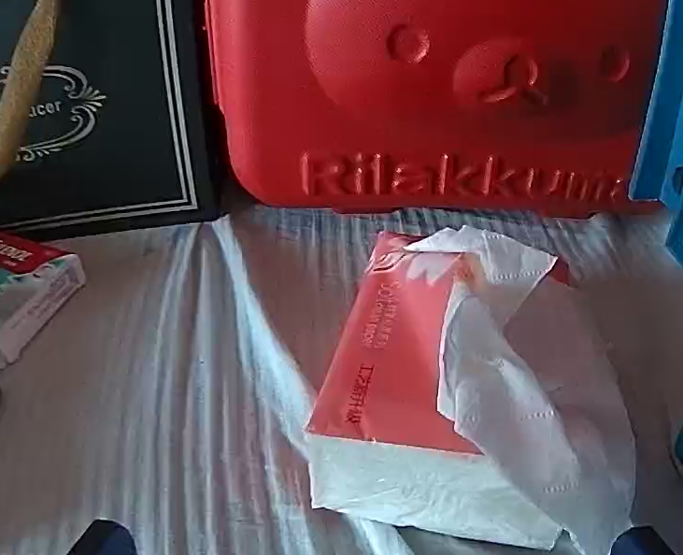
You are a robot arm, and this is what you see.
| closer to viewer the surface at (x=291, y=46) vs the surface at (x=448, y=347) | the surface at (x=448, y=347) |
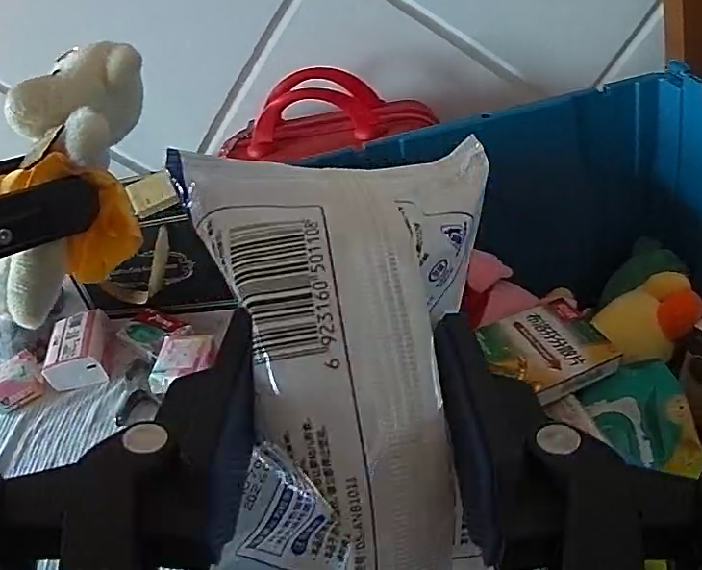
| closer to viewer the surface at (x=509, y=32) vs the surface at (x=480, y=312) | the surface at (x=480, y=312) |
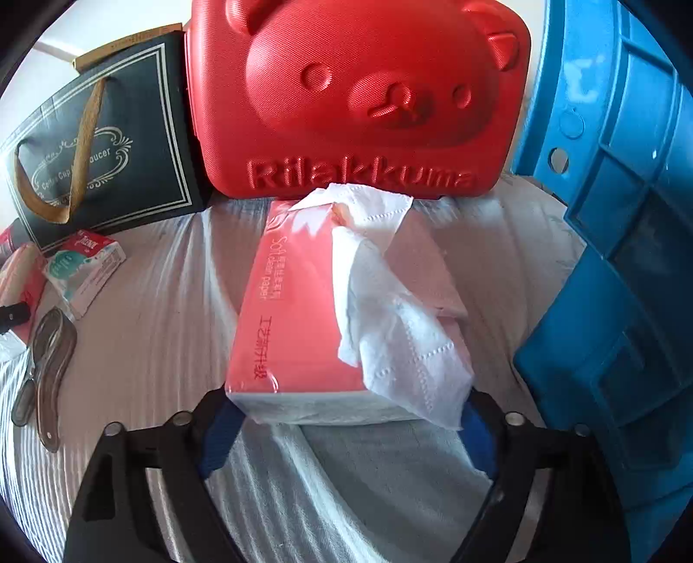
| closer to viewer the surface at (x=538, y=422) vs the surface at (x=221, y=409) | the surface at (x=221, y=409) |
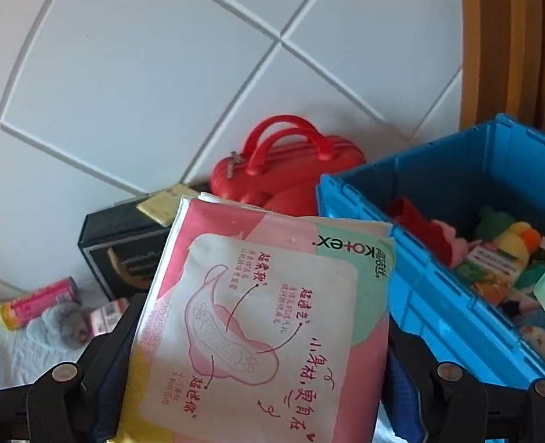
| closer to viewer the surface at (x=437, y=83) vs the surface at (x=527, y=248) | the surface at (x=527, y=248) |
